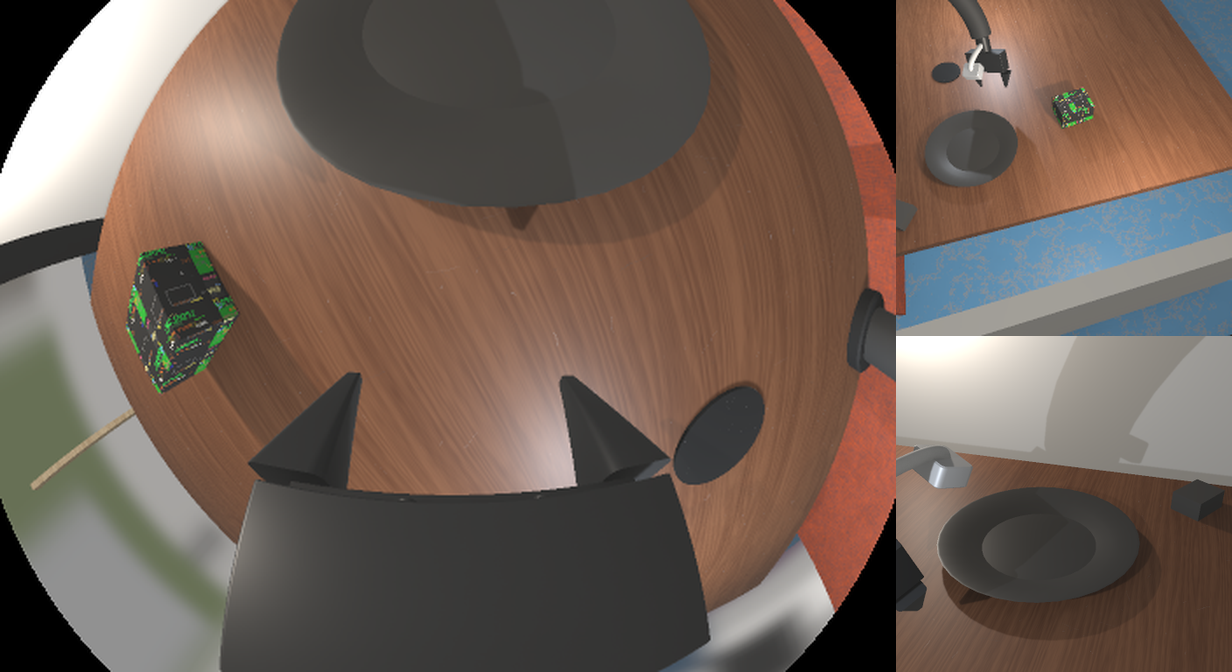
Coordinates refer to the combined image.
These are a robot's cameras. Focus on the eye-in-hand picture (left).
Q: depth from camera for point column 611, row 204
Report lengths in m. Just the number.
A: 0.130
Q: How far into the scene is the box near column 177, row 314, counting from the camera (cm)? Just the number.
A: 14.7
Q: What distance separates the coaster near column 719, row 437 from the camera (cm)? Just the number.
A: 15.3
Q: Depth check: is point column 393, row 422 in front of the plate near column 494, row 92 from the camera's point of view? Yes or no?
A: No.
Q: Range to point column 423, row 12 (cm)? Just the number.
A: 10.1
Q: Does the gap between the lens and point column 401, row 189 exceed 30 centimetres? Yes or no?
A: No.
